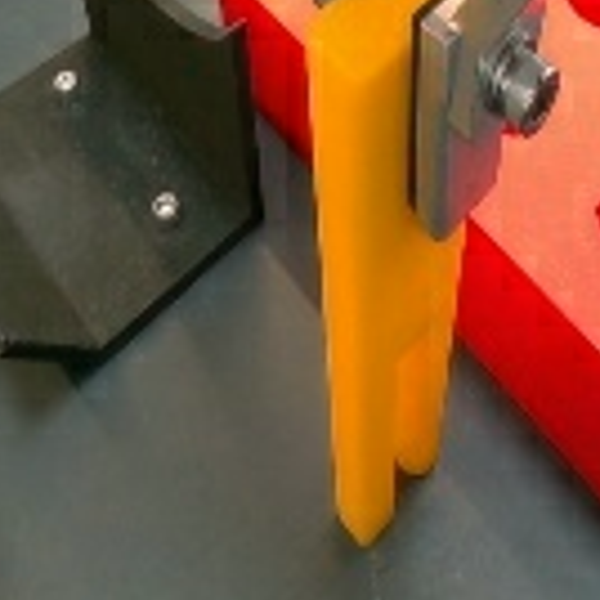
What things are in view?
Yellow-orange fingers, metal clamp with bolt, black bracket, red slab, grey surface

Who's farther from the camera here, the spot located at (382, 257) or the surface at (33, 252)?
surface at (33, 252)

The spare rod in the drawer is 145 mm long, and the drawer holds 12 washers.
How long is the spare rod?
The spare rod is 145 mm long.

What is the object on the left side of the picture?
It is a black angled bracket fastened with two screws.

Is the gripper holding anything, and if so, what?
Nothing that can be seen

